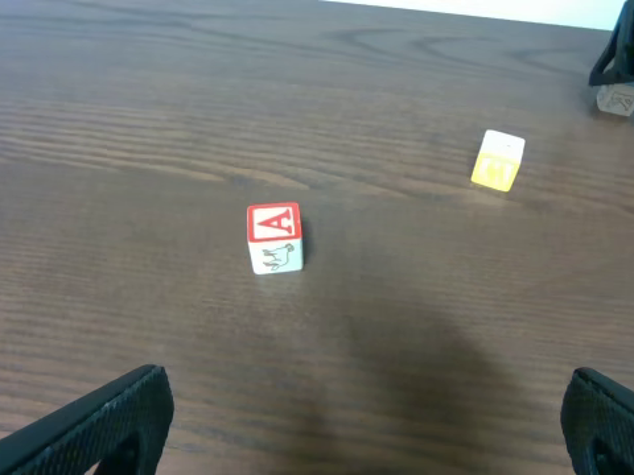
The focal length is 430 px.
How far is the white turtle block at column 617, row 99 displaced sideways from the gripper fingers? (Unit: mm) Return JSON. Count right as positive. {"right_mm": 240}
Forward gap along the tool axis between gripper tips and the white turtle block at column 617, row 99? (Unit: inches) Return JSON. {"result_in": 13.8}
